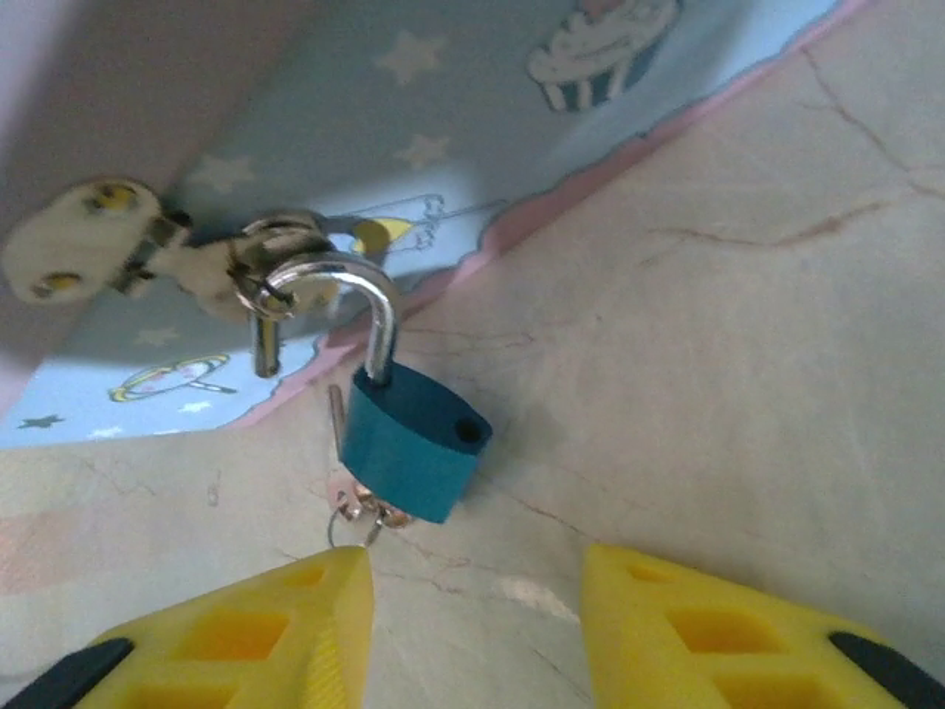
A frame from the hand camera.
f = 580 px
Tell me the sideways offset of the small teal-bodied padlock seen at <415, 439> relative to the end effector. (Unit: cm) 0.9 centimeters left
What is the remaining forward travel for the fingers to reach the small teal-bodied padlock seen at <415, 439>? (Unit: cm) approximately 0.9 centimeters
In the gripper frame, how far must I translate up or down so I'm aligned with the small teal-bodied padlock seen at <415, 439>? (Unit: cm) 2.0 centimeters up
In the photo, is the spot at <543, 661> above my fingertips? no
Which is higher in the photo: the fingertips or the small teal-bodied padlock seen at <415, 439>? the small teal-bodied padlock seen at <415, 439>
